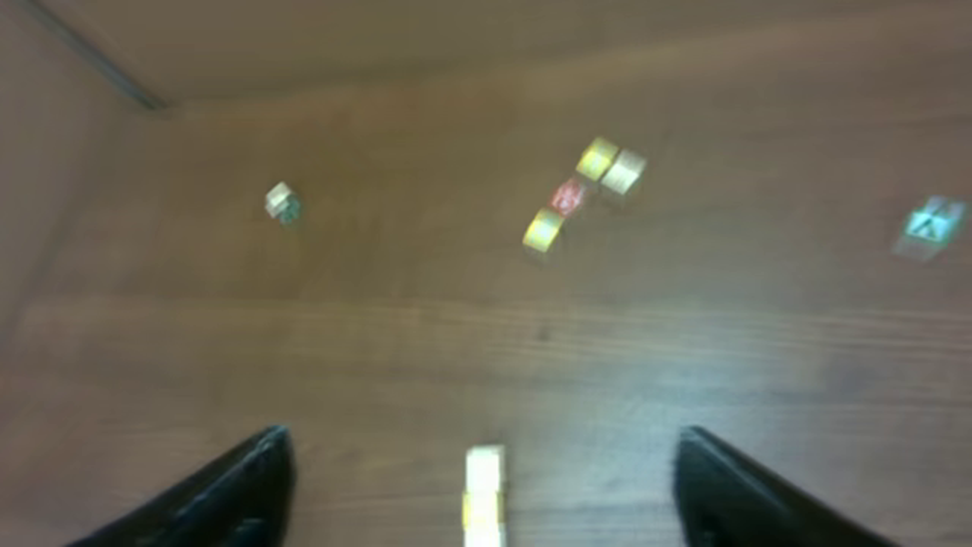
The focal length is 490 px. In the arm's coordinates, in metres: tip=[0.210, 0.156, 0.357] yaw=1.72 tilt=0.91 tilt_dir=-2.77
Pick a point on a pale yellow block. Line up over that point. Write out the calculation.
Pale yellow block: pixel (549, 221)
Going straight down, the gripper lands at: (606, 497)
Error right in the picture ≈ -0.031 m
Error up in the picture ≈ 0.265 m
Picture right, in the arm's axes = (cos(yaw), sin(yaw)) = (cos(1.72), sin(1.72)) = (-0.149, 0.989)
Picture up, in the arm's axes = (-sin(yaw), cos(yaw)) = (-0.989, -0.149)
Move = error right × picture right + error up × picture up = -0.031 × (-0.149, 0.989) + 0.265 × (-0.989, -0.149) = (-0.257, -0.070) m
Goal = tip + move = (0.210, 0.156) + (-0.257, -0.070) = (-0.047, 0.086) m
Distance to move = √((-0.257)² + (-0.070)²) = 0.266 m
Lined up to begin with (within 0.02 m)? 0.266 ≥ 0.02, so no
